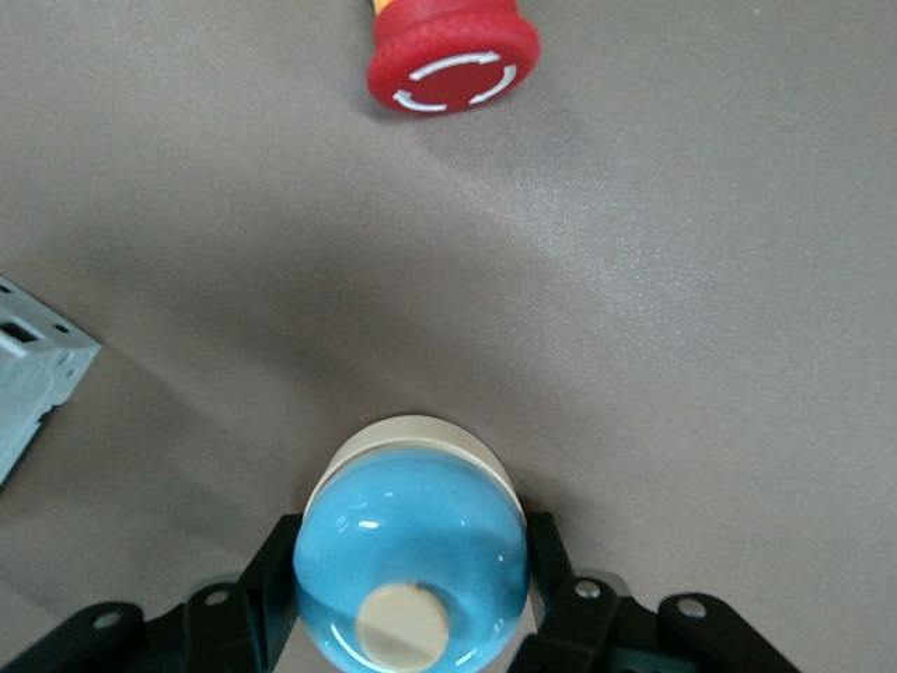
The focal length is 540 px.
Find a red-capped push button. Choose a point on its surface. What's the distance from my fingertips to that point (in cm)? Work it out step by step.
Where the fingertips would meet: pixel (416, 536), depth ~ 16.4 cm
Red-capped push button: pixel (450, 55), depth ~ 10.8 cm
Forward = object depth - fingertip depth = 10.8 - 16.4 = -5.6 cm
Right of the fingertips ~ 1.1 cm
Down from the fingertips ~ -11.6 cm
Distance = sqrt(forward**2 + right**2 + down**2) = sqrt((-5.6)**2 + 1.1**2 + (-11.6)**2) = 12.9 cm
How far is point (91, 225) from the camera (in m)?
0.14
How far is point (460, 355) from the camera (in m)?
0.15
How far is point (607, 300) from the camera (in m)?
0.14
